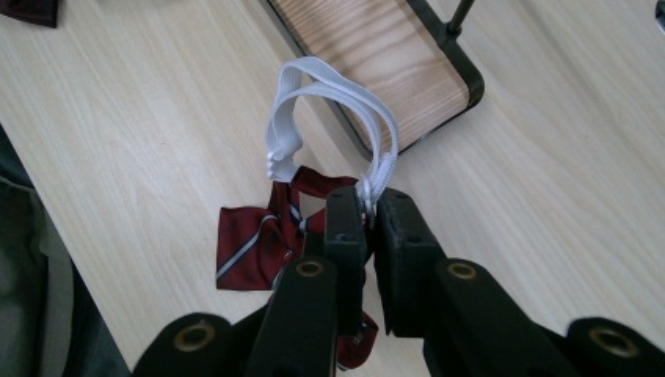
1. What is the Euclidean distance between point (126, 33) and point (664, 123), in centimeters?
approximately 43.8 cm
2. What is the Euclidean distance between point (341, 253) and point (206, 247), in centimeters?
approximately 21.1 cm
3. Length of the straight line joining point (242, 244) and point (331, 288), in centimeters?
approximately 19.5 cm
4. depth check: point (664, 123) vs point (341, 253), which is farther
point (664, 123)
